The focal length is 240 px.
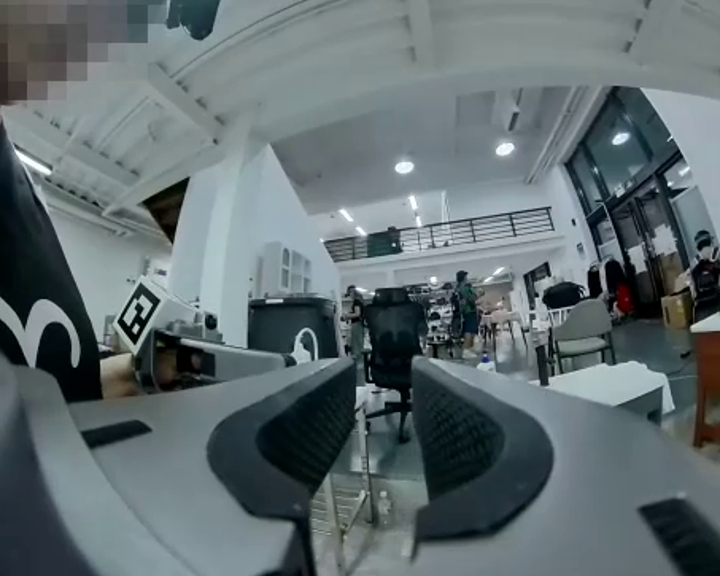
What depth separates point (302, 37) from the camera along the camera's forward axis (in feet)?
3.434

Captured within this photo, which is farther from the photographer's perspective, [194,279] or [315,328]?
[194,279]

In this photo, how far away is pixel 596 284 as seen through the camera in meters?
4.081

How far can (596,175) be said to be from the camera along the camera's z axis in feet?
12.557

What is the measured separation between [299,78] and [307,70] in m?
0.098

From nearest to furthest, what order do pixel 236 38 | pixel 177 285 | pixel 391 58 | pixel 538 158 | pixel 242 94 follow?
1. pixel 236 38
2. pixel 391 58
3. pixel 242 94
4. pixel 177 285
5. pixel 538 158

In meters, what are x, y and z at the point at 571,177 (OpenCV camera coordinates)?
(5.990, -2.868, 4.806)

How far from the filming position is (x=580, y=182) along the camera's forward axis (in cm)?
452.3

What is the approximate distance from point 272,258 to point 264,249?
0.203 meters

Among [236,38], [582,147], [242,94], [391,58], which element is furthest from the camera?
[582,147]

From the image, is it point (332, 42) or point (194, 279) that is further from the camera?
point (194, 279)

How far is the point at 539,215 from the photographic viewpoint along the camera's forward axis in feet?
19.751

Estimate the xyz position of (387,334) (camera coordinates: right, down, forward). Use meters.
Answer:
(0.238, 0.424, 2.160)

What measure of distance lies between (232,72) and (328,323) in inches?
80.55

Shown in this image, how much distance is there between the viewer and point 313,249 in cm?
453.0

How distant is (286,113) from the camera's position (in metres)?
1.506

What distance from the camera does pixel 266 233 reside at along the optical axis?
3.206 m

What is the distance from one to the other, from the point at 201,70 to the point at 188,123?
463 millimetres

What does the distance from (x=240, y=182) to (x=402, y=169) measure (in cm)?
569.6

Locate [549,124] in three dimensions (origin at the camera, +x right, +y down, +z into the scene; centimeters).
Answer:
(492.0, -402.0, 416.7)

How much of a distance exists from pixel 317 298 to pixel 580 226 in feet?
22.799

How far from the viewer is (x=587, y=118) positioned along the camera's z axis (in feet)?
10.209

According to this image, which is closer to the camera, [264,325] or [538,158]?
[264,325]
